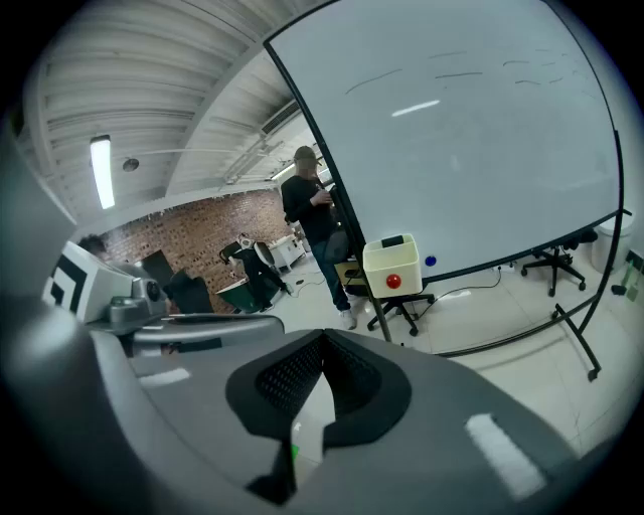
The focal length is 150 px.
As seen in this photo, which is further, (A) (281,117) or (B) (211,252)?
(B) (211,252)

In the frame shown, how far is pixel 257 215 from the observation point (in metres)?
3.663

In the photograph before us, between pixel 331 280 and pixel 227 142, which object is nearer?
pixel 331 280

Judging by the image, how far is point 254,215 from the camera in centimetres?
359.5

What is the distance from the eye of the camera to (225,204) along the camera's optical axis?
2.985 metres

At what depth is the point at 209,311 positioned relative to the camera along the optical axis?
108.8cm

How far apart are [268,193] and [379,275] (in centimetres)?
450.6

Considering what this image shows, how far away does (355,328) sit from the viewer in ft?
4.330

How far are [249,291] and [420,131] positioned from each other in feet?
9.137

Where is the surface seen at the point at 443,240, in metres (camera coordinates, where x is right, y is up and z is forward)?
(0.283, 0.036, 0.304)

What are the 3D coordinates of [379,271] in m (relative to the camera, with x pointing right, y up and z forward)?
(0.116, -0.031, 0.300)

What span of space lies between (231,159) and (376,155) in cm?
304.7

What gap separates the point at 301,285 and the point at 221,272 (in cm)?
167.8

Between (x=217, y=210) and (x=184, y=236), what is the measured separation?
910mm

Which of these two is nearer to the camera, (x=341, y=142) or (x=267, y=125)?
(x=341, y=142)

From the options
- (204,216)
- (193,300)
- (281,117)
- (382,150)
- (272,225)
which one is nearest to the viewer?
(382,150)

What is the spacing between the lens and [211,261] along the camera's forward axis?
2.612 m

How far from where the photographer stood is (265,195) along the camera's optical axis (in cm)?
395.0

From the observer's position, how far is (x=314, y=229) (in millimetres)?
1163

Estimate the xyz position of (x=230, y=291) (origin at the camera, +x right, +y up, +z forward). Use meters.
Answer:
(-1.630, -0.621, 2.407)

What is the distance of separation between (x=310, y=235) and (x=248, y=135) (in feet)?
6.808

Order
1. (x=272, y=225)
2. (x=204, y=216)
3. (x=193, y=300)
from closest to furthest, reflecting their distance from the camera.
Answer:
(x=193, y=300) → (x=204, y=216) → (x=272, y=225)

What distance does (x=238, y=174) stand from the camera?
107.71 inches
